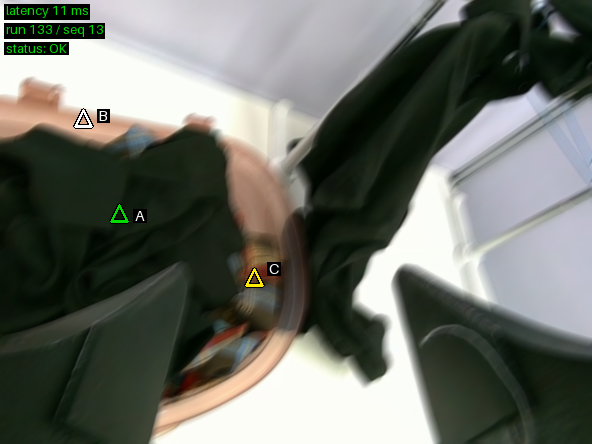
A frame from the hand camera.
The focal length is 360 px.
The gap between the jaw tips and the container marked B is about 0.390 m.
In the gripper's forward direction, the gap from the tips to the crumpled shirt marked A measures 0.123 m.
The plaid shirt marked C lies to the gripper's left.
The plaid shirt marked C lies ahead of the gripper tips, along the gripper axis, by 0.156 m.
